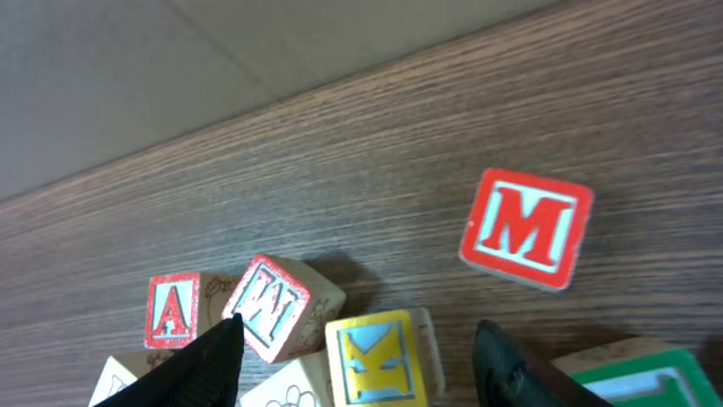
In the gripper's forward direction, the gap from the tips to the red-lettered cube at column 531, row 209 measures 2.8 cm.
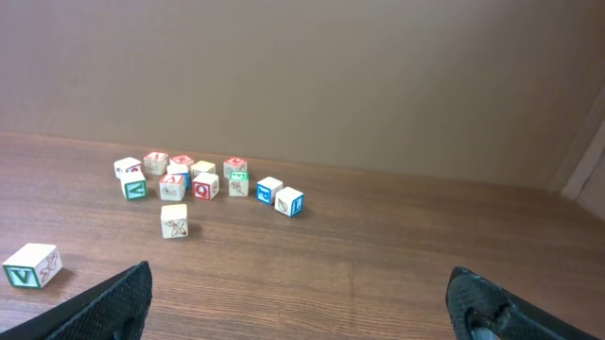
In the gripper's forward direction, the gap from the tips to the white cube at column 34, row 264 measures 15.0 cm.
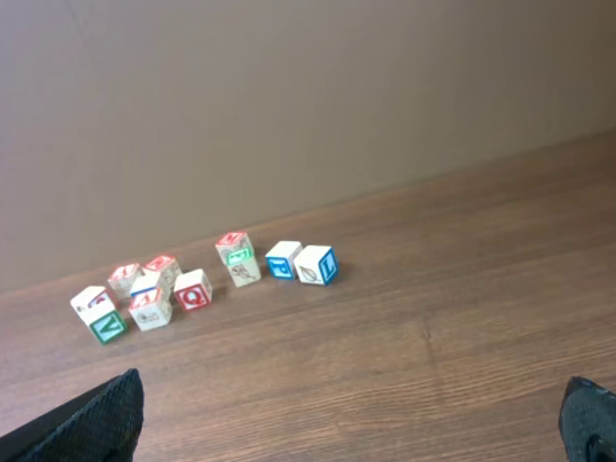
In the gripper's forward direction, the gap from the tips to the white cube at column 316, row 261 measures 31.5 cm.
